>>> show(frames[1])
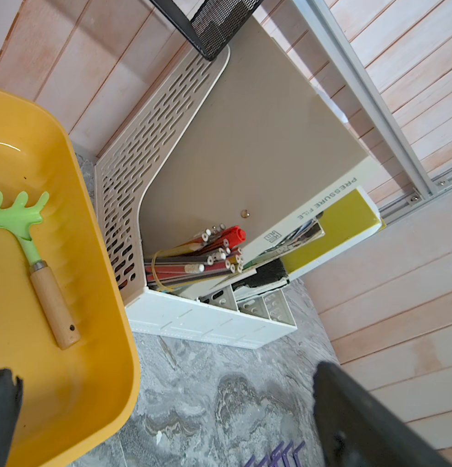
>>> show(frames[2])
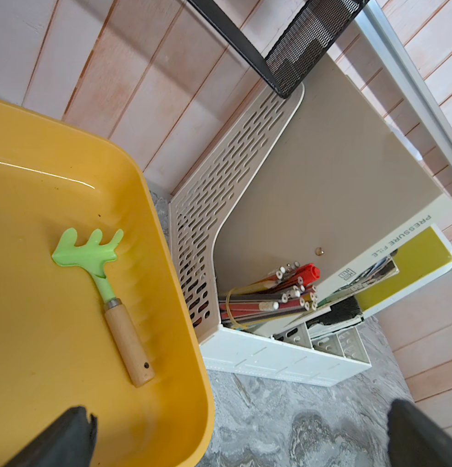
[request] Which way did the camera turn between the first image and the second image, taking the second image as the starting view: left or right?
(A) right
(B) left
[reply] A
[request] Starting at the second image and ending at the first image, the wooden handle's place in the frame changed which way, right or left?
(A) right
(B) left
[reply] B
